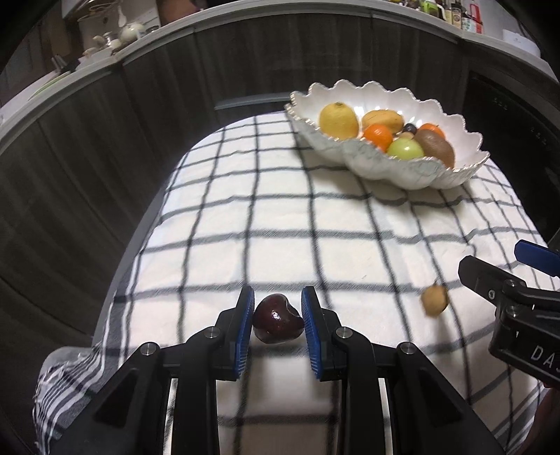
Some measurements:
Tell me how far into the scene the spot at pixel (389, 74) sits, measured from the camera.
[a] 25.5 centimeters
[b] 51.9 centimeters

b

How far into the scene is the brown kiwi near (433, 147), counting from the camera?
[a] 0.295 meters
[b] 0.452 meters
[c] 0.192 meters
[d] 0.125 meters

c

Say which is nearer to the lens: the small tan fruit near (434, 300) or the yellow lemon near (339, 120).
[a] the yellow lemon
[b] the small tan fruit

b

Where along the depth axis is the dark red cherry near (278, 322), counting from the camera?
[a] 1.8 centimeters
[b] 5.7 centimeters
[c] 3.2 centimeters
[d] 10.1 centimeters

d

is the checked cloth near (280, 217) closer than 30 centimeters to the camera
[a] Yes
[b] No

a

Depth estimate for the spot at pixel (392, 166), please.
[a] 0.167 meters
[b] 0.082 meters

a

